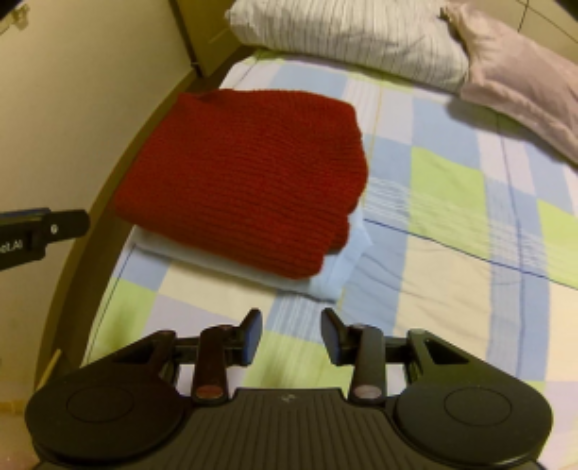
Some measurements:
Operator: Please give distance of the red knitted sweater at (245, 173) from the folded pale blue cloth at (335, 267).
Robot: 139mm
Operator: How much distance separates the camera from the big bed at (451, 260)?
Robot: 304mm
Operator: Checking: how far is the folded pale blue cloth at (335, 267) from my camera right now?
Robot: 288mm
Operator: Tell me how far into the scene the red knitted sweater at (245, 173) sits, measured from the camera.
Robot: 271mm
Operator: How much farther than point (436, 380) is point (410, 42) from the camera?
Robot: 324mm
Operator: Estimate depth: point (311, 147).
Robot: 286mm
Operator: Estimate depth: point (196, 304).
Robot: 301mm
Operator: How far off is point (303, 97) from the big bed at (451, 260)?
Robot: 289mm
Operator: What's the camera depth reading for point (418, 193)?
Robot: 343mm
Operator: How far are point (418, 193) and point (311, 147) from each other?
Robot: 175mm
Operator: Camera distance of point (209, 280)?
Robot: 313mm
